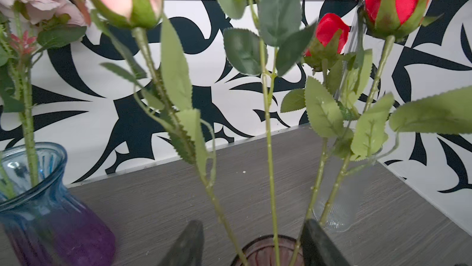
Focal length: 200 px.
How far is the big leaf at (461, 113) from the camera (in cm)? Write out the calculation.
True size ≈ 2.9 cm
Edge pixels: (457, 89), (465, 133)
Size in the image = √((465 − 457)² + (133 − 89)²) = 45 px
Depth = focal length × true size / size in the image = 200 × 2.9 / 45 = 12.9 cm
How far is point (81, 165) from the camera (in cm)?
49.3
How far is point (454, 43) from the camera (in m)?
0.473
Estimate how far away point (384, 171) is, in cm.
59.1
